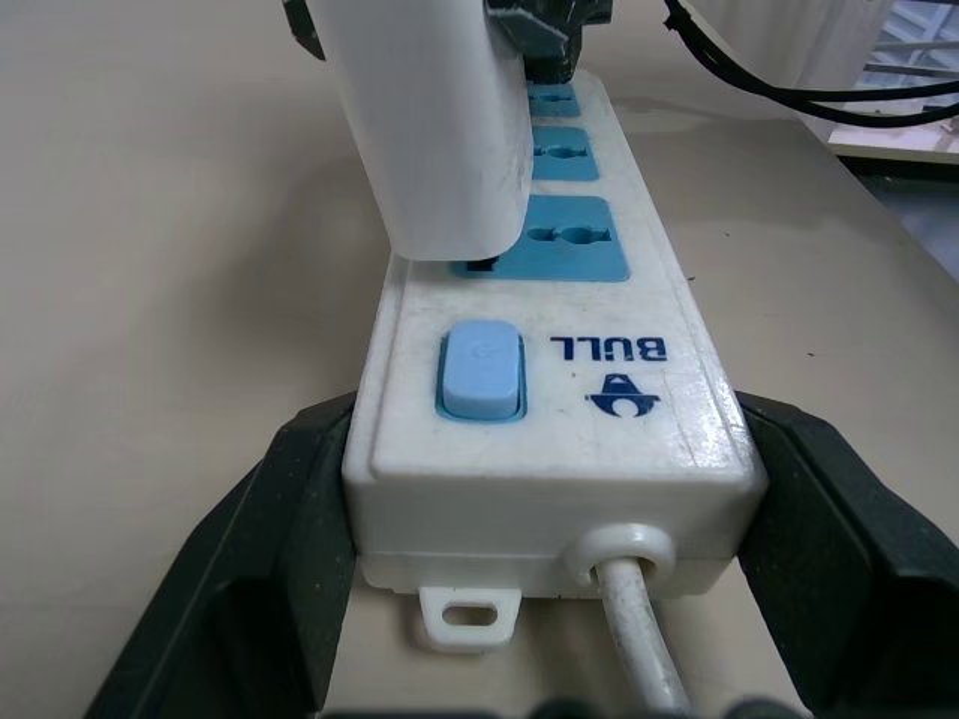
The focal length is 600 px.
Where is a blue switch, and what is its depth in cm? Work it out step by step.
Pixel: (480, 370)
Edges: (439, 371), (522, 371)
Span in the image = 522 - 439 = 83 px
Actual span ≈ 1.2 cm
Depth = focal length · actual span / span in the image = 600 · 1.2 / 83 = 8.7 cm
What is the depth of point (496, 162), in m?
0.086
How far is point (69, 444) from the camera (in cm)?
11.5
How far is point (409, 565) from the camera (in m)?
0.089
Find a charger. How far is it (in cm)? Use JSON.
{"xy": [436, 135], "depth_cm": 7.8}
